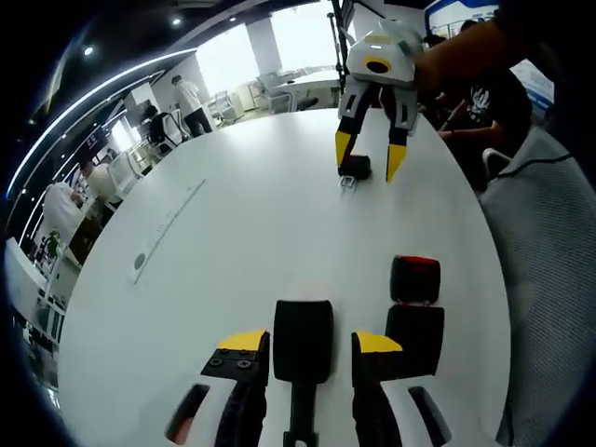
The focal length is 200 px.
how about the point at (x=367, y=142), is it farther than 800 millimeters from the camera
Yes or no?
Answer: no
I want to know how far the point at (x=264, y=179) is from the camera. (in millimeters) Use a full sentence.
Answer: The point at (x=264, y=179) lies at roughly 354 millimeters from the camera.
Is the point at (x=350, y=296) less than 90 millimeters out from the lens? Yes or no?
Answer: no
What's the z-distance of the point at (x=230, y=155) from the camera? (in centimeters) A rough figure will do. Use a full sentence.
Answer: The point at (x=230, y=155) has a depth from the camera of 48 centimeters.
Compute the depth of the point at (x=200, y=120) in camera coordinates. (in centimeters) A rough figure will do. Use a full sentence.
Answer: The z-distance from the camera to the point at (x=200, y=120) is 227 centimeters.
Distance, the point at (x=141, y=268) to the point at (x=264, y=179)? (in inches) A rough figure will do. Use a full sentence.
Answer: The real-world distance between the point at (x=141, y=268) and the point at (x=264, y=179) is approximately 12 inches.
